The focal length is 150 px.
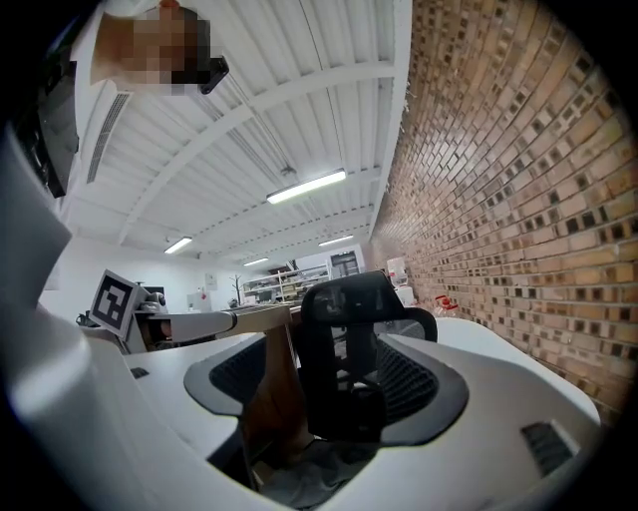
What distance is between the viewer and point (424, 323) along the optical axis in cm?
37.4

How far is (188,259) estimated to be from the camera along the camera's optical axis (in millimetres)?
3842

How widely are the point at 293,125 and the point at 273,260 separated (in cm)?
424.2

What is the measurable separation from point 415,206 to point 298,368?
177.1 centimetres

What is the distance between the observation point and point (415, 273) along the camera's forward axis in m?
1.907

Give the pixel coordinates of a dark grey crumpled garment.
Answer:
[309,478]

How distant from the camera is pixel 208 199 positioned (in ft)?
7.265

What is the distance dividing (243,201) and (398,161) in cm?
265.4

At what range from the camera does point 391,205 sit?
2231 mm

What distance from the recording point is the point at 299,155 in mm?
1863

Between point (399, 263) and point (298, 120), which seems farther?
point (399, 263)

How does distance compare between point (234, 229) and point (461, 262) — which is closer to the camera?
point (461, 262)

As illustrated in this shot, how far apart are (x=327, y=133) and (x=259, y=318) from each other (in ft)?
6.916

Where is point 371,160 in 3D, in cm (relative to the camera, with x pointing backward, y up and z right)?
(-216.6, 160.8, 81.1)

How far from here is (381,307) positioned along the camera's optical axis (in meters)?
0.423

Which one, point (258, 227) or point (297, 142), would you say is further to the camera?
point (258, 227)

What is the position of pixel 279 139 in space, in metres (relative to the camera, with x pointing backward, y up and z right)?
(-1.532, 1.456, -0.529)

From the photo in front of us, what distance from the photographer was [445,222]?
0.998 metres
